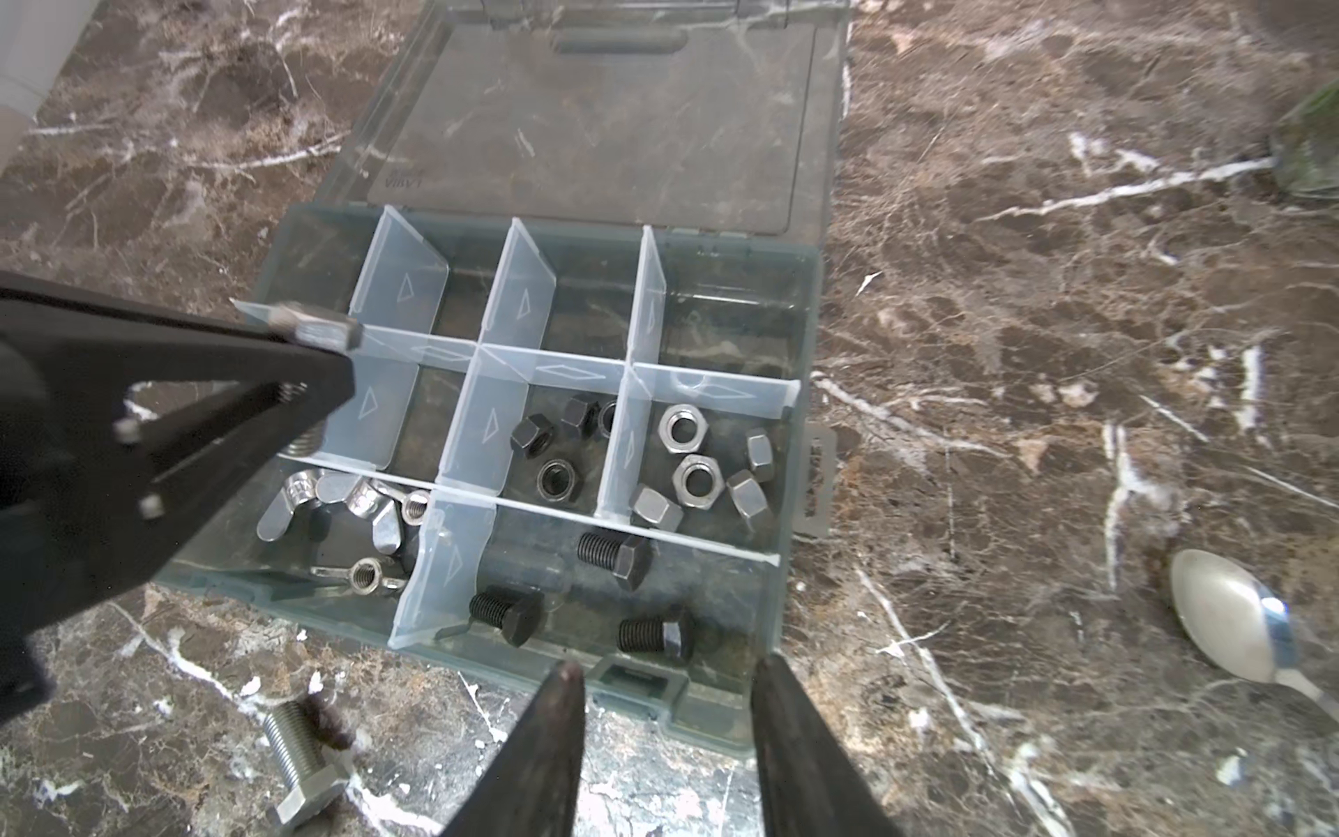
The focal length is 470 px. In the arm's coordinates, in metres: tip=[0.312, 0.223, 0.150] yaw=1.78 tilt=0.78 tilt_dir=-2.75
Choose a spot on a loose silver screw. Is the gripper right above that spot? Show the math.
Loose silver screw: at (300, 754)
Where the gripper would land: (717, 616)
Gap right in the picture ≈ -0.202 m
Gap up in the picture ≈ -0.059 m
Picture right, in the arm's axes = (cos(yaw), sin(yaw)) = (cos(1.78), sin(1.78)) = (-0.208, 0.978)
Picture up, in the arm's axes = (-sin(yaw), cos(yaw)) = (-0.978, -0.208)
Move = gap right * picture right + gap up * picture up = -0.202 * (-0.208, 0.978) + (-0.059) * (-0.978, -0.208) = (0.100, -0.185) m
New position = tip + move = (0.312, 0.223) + (0.100, -0.185) = (0.412, 0.038) m
Distance to move = sqrt(0.100^2 + (-0.185)^2) = 0.210 m
Lined up (within 0.02 m)? 0.210 >= 0.02, so no
